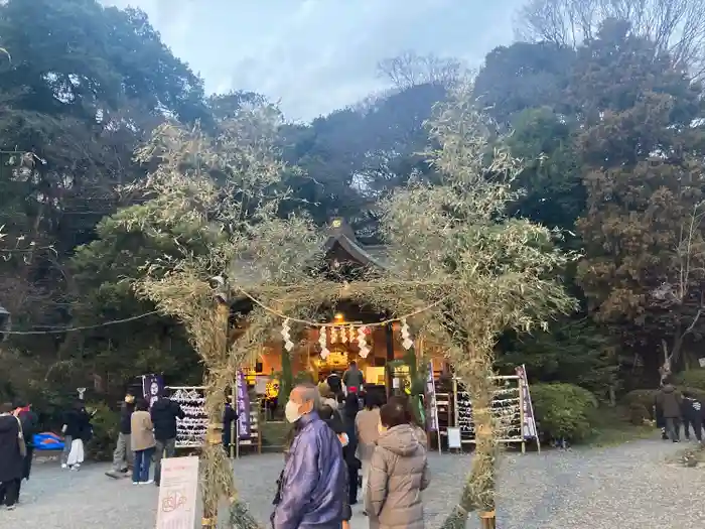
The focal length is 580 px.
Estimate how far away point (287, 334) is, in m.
6.047
